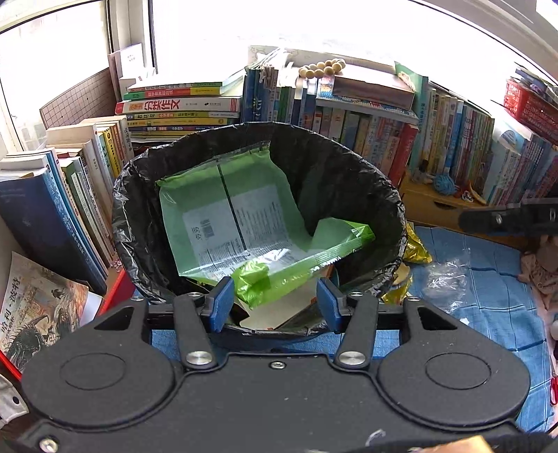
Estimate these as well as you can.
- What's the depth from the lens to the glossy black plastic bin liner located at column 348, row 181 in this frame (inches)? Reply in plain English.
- In camera coordinates, the glossy black plastic bin liner located at column 348, row 181 has a depth of 11.9 inches.
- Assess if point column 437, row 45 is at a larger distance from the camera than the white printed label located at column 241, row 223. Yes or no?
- yes
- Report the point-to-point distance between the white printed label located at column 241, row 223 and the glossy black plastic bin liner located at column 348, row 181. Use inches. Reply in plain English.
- The distance separating the white printed label located at column 241, row 223 and the glossy black plastic bin liner located at column 348, row 181 is roughly 6.0 inches.
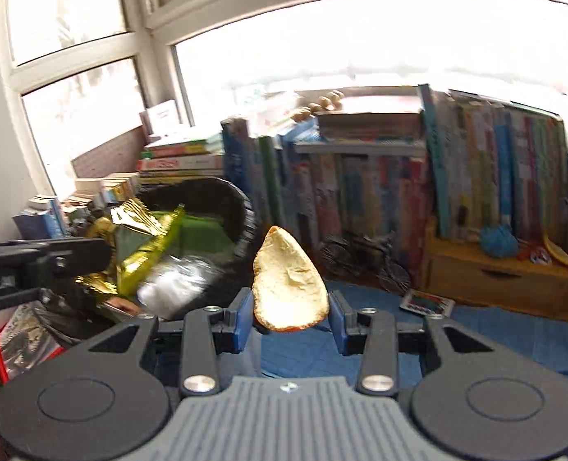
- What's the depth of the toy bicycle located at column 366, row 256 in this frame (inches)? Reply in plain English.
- In camera coordinates, the toy bicycle located at column 366, row 256 has a depth of 19.8 inches.
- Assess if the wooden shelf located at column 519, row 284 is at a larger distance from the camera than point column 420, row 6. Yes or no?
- no
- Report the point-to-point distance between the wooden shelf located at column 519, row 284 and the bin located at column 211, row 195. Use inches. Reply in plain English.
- The distance separating the wooden shelf located at column 519, row 284 and the bin located at column 211, row 195 is roughly 18.3 inches.
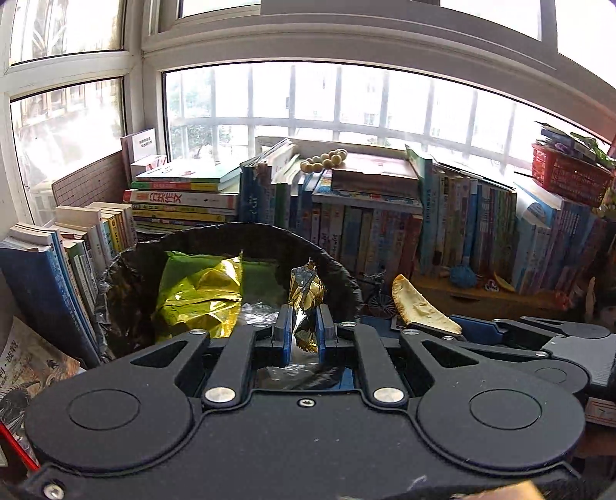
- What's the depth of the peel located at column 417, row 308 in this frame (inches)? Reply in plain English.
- In camera coordinates, the peel located at column 417, row 308 has a depth of 9.1 inches.
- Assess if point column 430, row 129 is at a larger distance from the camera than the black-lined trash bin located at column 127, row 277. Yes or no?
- yes
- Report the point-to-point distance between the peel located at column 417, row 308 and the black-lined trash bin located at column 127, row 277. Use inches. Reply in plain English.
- The distance separating the peel located at column 417, row 308 and the black-lined trash bin located at column 127, row 277 is roughly 13.1 inches.
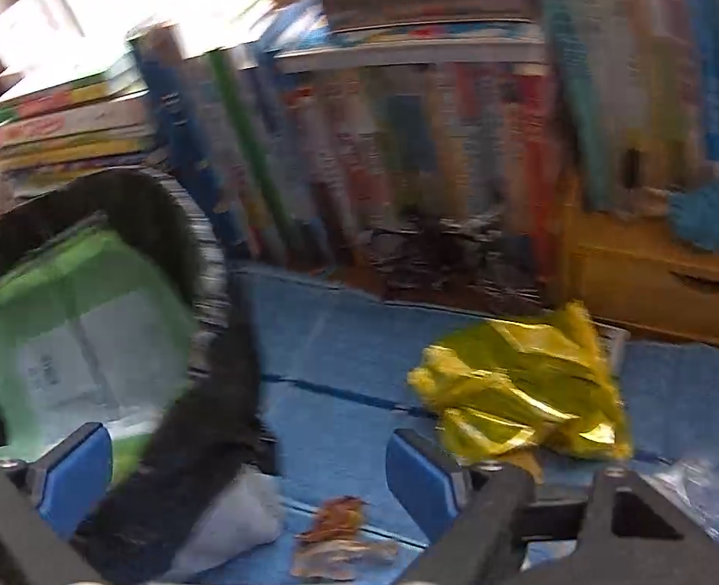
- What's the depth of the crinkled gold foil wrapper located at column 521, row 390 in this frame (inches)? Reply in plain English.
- In camera coordinates, the crinkled gold foil wrapper located at column 521, row 390 has a depth of 15.5 inches.
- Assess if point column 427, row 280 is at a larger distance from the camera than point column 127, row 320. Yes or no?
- yes
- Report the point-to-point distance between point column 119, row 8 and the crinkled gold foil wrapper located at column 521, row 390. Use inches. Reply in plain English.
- The distance separating point column 119, row 8 and the crinkled gold foil wrapper located at column 521, row 390 is roughly 30.1 inches.
